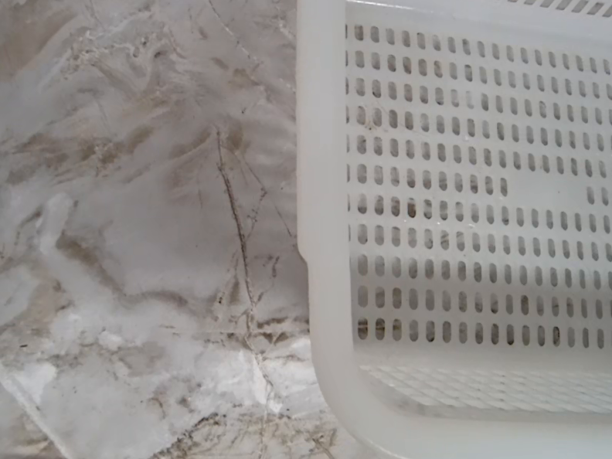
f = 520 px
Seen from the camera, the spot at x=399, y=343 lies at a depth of 27cm.
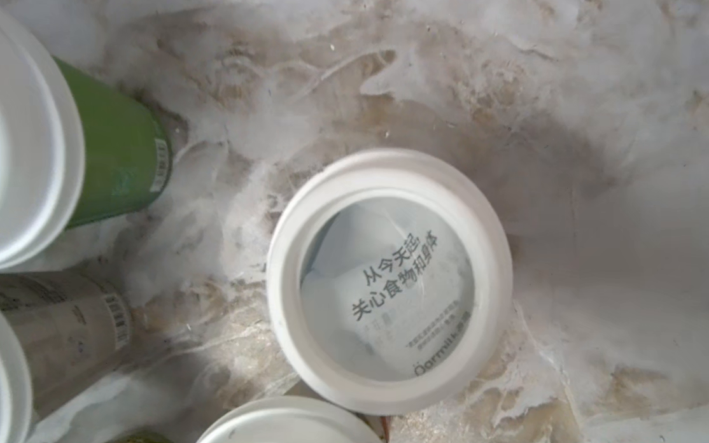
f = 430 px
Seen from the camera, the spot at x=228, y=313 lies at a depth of 21cm.
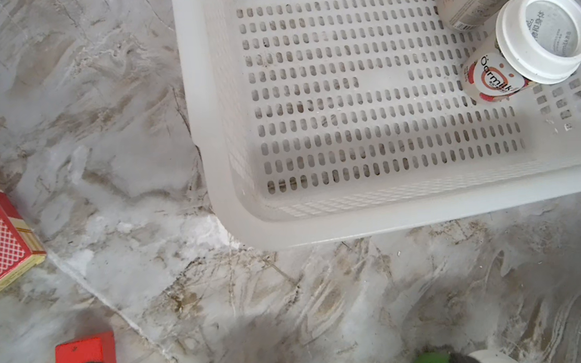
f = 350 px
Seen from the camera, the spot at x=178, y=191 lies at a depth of 28cm.
